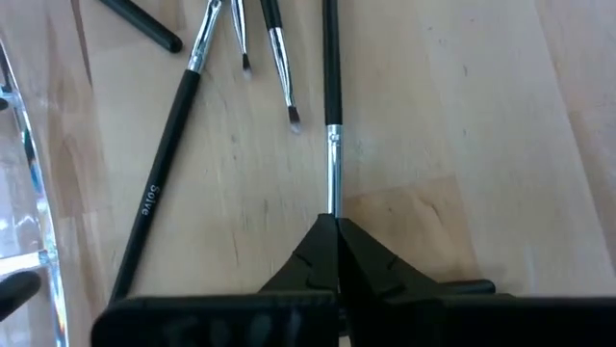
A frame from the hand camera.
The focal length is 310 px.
How far is the brush seen at [331, 106] from where the picture was taken?
Answer:
Approx. 4.5 in
What's the distance between the brush seen at [331, 106] and the spot at [418, 169]?
Answer:
Approx. 1.5 in
Which is the far one, the spot at [281, 284] or the spot at [47, 211]?
Answer:
The spot at [47, 211]
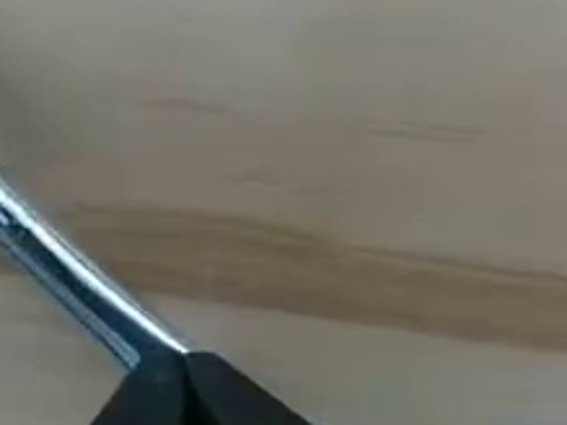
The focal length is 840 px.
How far is the spot at [45, 400] from where the picture was taken?
Answer:
Approx. 4.7 in
What's the distance between the spot at [133, 136] and the spot at [301, 361]?
Answer:
Approx. 1.5 in
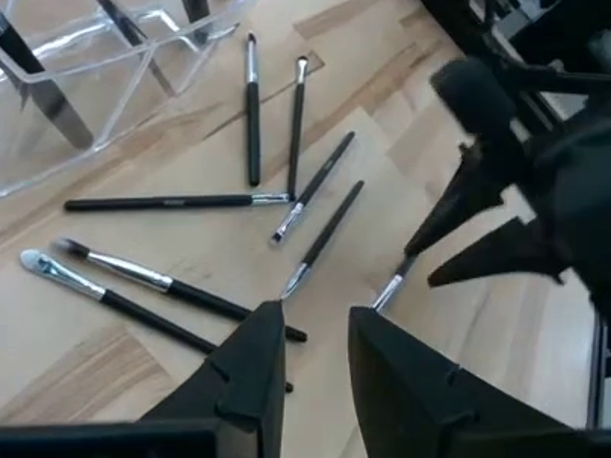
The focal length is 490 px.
How far is the spot at [88, 173] from where the picture was taken?
Answer:
Approx. 9.2 in
What's the distance between the spot at [192, 366] and the spot at [108, 105]?
Answer:
Approx. 5.7 in
